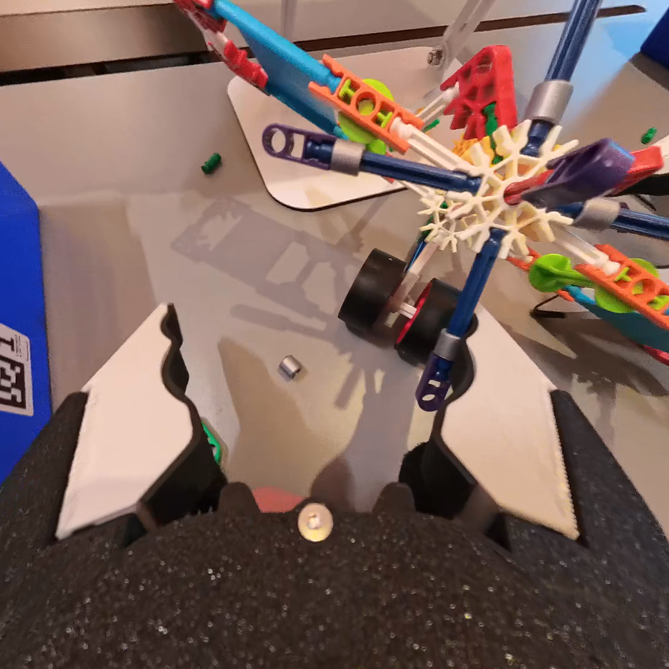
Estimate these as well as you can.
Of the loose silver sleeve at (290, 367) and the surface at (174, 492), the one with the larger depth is the loose silver sleeve at (290, 367).
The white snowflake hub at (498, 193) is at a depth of 3.5 inches.
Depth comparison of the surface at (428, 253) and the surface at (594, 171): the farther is the surface at (428, 253).
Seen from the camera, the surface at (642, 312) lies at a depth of 4.1 inches.
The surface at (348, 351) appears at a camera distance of 7.0 inches.
